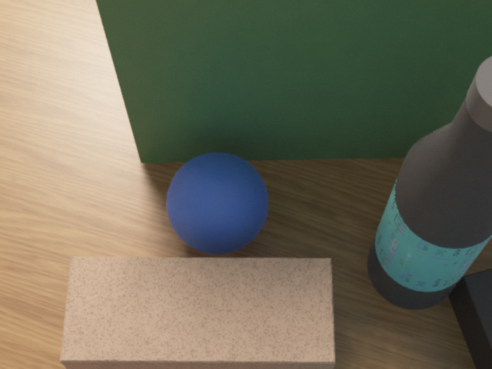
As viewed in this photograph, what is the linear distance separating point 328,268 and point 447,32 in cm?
15.0

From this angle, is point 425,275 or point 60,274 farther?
point 60,274

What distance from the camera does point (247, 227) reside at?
505 millimetres

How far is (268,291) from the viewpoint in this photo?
1.538ft

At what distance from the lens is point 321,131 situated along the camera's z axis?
54.1 cm

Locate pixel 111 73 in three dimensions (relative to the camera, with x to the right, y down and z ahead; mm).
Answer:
(-102, -84, 610)

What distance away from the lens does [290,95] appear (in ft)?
1.633

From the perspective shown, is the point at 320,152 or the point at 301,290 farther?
the point at 320,152

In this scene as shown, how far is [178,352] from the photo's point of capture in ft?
1.490

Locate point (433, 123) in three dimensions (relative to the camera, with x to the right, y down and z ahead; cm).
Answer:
(12.4, -4.0, 53.3)

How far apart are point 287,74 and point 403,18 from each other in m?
0.080

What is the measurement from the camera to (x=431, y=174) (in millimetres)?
394

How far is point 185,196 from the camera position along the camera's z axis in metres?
0.501

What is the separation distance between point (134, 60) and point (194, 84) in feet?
0.141

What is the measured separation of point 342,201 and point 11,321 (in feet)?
0.781

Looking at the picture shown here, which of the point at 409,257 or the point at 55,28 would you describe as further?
the point at 55,28

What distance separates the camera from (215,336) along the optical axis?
45.8cm

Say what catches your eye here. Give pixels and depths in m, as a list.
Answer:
- ball [217, 203]: 0.494 m
